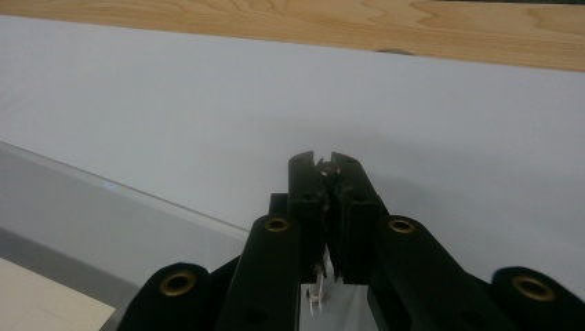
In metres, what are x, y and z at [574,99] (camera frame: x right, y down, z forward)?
(0.144, -0.033, 0.152)

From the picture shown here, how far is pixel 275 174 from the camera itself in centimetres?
16.4

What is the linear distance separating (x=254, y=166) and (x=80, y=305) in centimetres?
11.1

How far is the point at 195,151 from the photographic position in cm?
18.3

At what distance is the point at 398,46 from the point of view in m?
0.221

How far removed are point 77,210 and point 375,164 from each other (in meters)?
0.175

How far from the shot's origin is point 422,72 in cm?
17.8

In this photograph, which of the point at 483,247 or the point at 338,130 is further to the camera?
the point at 338,130

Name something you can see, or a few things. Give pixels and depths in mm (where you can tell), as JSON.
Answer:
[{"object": "thin metal pin", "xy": [318, 288]}, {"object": "white mat", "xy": [207, 88], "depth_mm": 208}]

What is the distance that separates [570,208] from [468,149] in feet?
0.152

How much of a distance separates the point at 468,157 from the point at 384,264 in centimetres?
10.8

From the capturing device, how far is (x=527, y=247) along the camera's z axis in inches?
4.87

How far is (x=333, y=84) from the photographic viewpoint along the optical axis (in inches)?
7.37

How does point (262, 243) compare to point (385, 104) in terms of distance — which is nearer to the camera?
point (262, 243)

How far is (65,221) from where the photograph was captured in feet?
0.577

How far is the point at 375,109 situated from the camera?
172mm

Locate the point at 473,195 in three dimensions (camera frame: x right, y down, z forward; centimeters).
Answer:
(8.4, 1.4, 13.8)
